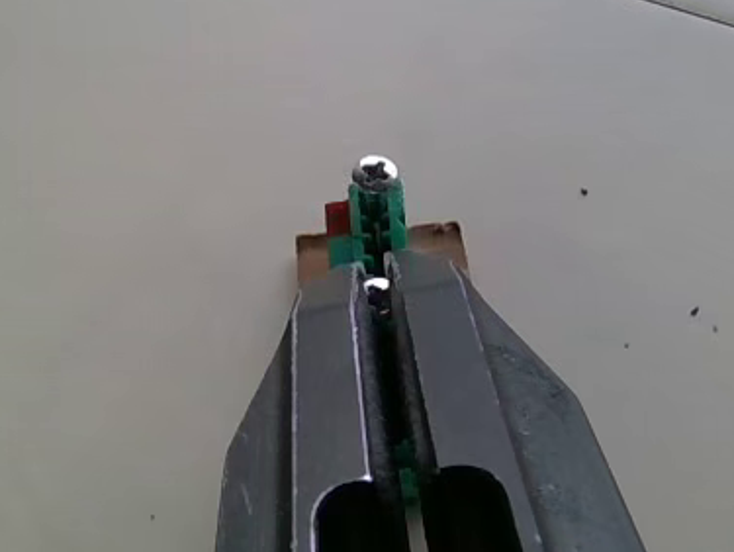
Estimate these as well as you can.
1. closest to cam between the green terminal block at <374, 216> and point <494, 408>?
point <494, 408>
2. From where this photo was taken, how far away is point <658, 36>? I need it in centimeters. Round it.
14
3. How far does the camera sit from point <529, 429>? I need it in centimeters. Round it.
7
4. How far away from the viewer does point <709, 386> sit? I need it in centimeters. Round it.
11
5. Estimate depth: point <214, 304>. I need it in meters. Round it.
0.12
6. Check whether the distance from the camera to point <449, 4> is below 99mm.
no
